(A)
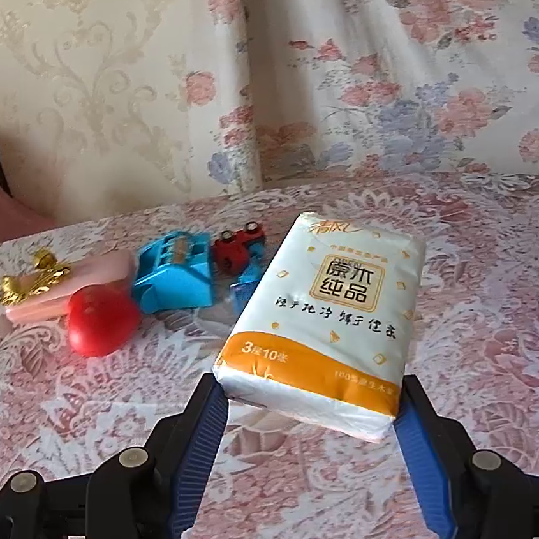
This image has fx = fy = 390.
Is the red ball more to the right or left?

left

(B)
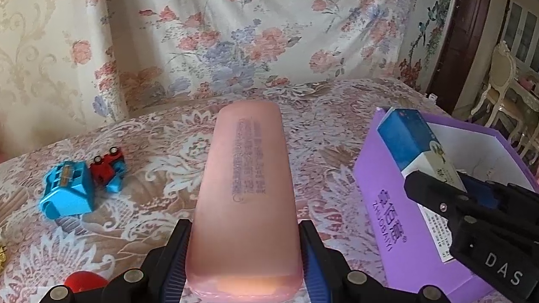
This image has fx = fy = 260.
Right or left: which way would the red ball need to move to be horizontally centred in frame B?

right

